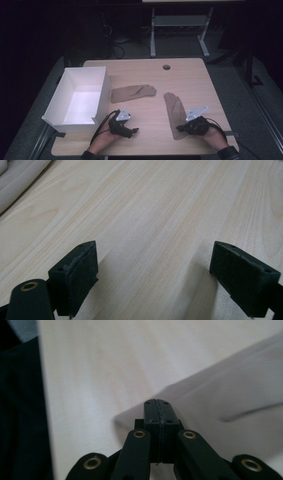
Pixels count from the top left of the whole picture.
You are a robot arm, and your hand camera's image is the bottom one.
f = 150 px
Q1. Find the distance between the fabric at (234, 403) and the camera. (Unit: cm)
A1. About 12.7 cm

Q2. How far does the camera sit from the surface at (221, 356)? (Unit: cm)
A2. About 14.7 cm

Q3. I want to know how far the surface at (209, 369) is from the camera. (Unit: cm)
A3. About 14.3 cm

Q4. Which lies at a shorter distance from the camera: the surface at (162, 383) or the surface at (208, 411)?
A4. The surface at (208, 411)

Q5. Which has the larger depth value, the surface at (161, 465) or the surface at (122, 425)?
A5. The surface at (122, 425)

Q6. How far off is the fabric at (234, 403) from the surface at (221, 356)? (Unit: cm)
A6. About 5.2 cm

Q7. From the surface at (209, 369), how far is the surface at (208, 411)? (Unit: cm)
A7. About 5.0 cm

